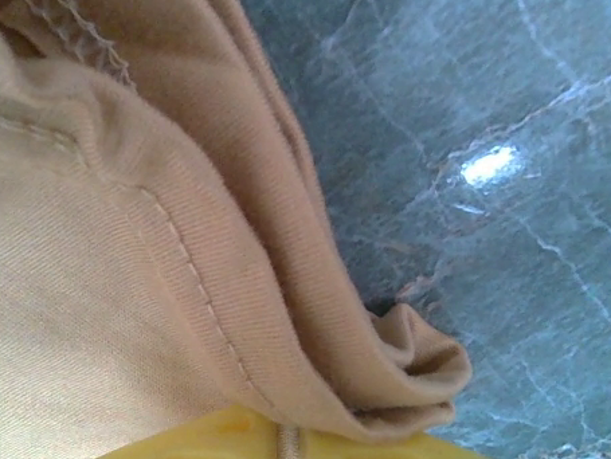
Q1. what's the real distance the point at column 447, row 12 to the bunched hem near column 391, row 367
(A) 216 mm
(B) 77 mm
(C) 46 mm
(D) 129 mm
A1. C

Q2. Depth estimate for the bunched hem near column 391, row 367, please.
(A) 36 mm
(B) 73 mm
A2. B

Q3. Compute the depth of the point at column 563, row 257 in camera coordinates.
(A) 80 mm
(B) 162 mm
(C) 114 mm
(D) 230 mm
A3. A

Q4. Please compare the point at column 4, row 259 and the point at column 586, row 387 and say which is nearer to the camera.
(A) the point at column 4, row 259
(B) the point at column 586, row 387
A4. A

